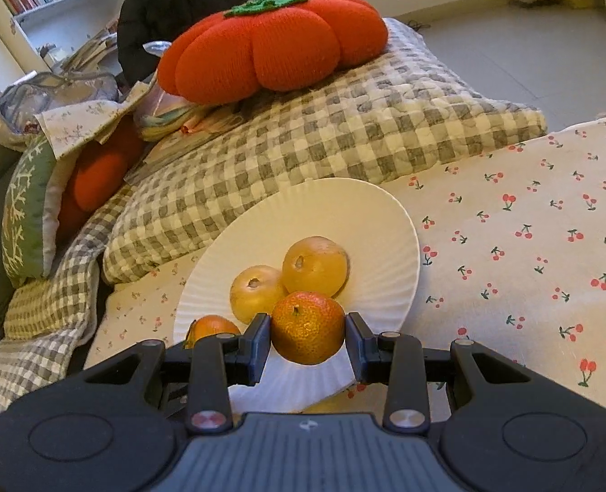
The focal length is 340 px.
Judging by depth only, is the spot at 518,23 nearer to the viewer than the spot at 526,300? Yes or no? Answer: no
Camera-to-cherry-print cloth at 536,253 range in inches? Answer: about 8.2 inches
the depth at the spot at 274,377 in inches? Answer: about 8.7 inches
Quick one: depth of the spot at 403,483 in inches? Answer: about 1.6 inches
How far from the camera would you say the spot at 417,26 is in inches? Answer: about 66.5 inches
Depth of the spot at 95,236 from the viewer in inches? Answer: about 19.8 inches
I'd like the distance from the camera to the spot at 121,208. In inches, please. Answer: about 22.3 inches
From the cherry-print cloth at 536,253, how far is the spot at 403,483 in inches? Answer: about 9.2 inches
